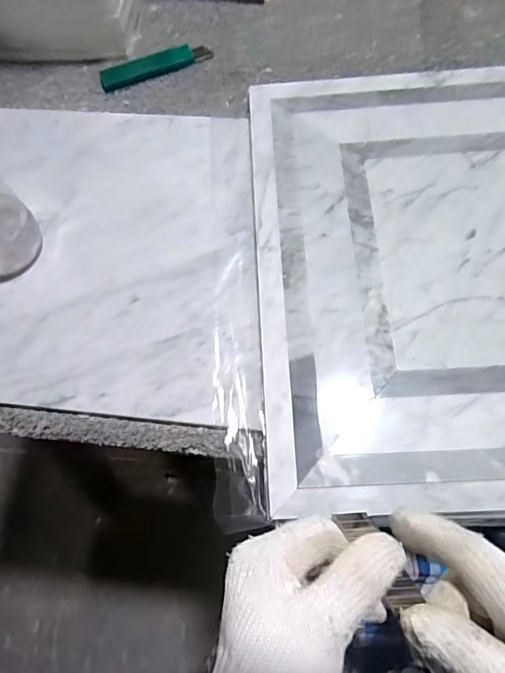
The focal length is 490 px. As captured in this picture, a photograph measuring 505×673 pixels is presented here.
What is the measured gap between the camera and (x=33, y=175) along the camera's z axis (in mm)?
477

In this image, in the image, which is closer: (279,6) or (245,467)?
(245,467)

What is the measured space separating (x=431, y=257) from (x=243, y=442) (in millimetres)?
213

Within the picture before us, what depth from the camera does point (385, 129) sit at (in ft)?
1.493

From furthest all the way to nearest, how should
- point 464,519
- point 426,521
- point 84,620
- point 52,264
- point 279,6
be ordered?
point 84,620 → point 279,6 → point 52,264 → point 464,519 → point 426,521

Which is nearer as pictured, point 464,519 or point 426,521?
point 426,521

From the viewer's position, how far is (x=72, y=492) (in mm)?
1144

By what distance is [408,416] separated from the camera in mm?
351

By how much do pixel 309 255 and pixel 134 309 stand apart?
0.504 ft

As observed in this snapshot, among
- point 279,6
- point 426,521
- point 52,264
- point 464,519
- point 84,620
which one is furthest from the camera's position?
point 84,620

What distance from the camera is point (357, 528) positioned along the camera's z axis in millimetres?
262

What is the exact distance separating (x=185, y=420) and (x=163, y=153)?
0.866 feet

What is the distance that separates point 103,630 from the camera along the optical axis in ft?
3.464

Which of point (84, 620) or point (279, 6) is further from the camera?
point (84, 620)

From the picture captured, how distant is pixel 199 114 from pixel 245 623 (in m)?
0.452

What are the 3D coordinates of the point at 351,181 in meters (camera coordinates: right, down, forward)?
(0.088, -0.138, 0.433)

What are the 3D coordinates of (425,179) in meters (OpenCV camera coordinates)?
(0.152, -0.139, 0.430)

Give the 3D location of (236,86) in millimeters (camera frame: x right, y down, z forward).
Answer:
(-17, -262, 511)

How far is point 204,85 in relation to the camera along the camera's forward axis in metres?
0.516

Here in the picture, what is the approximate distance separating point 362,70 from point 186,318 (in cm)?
33.8

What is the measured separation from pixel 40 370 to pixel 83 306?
0.062m

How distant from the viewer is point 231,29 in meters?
0.553

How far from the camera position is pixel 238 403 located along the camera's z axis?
37.4cm
